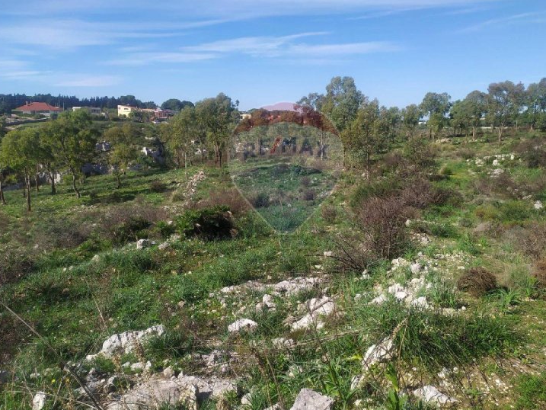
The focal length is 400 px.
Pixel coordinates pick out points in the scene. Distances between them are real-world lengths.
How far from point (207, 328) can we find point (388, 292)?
2.60 metres

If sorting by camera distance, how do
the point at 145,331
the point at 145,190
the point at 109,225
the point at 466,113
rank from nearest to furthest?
the point at 145,331 < the point at 109,225 < the point at 145,190 < the point at 466,113

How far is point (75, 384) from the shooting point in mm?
4427

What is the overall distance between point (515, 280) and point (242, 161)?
5759 mm

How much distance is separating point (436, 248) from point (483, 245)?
1.19m

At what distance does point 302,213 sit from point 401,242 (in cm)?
287

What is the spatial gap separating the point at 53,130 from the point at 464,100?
4106 centimetres

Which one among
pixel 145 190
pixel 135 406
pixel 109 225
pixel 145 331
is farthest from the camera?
pixel 145 190

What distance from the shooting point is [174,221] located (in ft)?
41.0

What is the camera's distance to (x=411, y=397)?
3.25 meters

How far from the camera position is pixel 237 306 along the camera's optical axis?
6.40 m

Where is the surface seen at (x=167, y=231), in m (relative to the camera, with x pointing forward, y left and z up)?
(11.86, 3.07, -0.77)

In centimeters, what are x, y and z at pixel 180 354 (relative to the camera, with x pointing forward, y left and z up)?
(493, 112, -182)

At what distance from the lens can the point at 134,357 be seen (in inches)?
197

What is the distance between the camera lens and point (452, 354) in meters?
3.78

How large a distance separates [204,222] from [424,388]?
8.32 m

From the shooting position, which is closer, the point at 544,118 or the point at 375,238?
the point at 375,238

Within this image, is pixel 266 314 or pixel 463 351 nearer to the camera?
pixel 463 351

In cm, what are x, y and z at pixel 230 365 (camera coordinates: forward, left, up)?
(396, 42, -157)

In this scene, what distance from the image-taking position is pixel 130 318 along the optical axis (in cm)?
644

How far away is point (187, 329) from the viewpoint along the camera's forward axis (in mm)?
5496

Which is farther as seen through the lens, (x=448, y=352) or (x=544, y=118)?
(x=544, y=118)

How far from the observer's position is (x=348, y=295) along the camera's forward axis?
5511 mm
